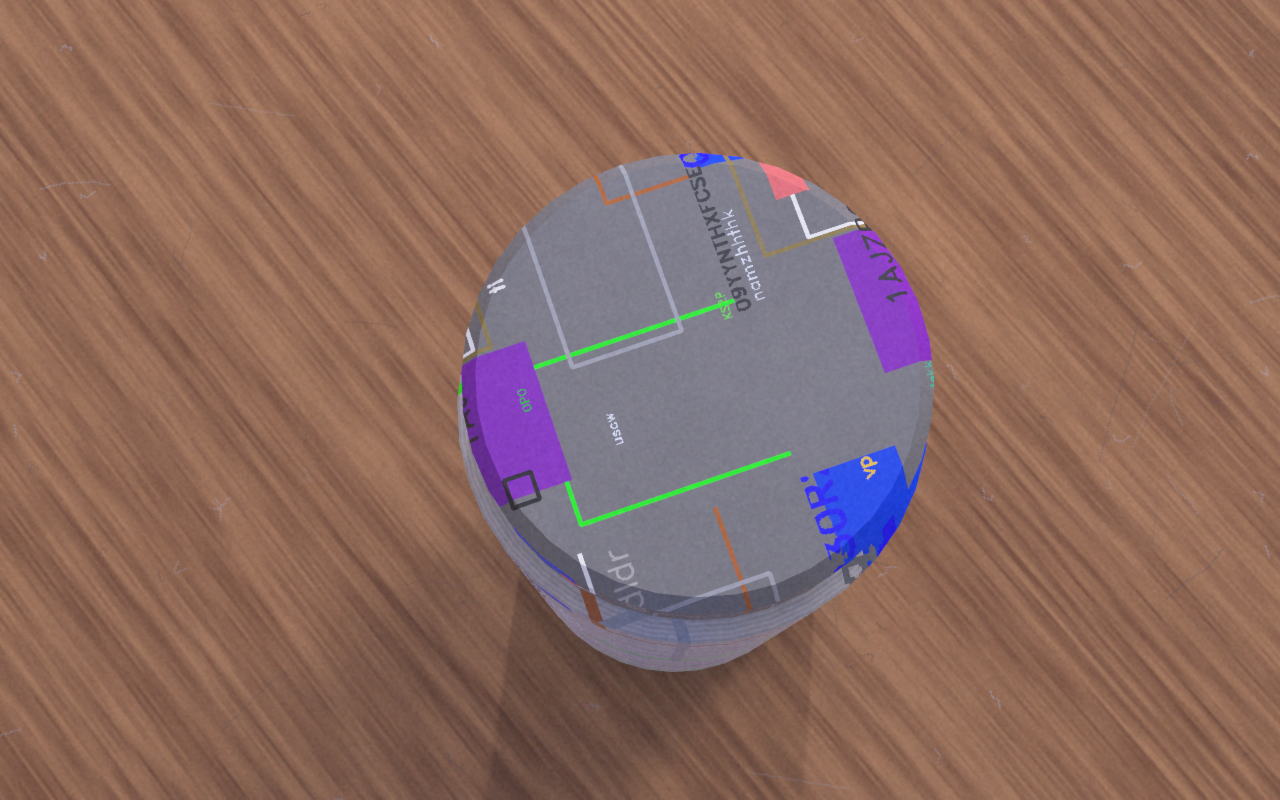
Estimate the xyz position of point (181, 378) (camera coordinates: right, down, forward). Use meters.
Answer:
(-0.105, -0.005, 0.348)

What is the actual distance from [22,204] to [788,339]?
235 mm

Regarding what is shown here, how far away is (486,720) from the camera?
0.333 m

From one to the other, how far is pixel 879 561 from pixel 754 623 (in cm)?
14.1

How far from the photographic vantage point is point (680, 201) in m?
0.197

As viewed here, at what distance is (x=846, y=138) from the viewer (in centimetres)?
36.0

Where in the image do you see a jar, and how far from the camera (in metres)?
[694,405], 0.191 metres

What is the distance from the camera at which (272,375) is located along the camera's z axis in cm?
34.9

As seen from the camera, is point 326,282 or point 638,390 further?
point 326,282

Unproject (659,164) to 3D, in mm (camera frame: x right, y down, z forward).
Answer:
(3, -31, 198)

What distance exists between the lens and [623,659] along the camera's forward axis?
30.9cm

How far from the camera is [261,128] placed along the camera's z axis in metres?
0.361

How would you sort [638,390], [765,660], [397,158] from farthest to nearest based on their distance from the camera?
[397,158]
[765,660]
[638,390]

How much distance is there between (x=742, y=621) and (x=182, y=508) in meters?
0.181

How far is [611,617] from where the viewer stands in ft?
0.670

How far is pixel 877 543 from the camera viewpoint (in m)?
0.206

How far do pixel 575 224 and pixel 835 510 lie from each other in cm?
4.9

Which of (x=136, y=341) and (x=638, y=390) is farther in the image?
(x=136, y=341)
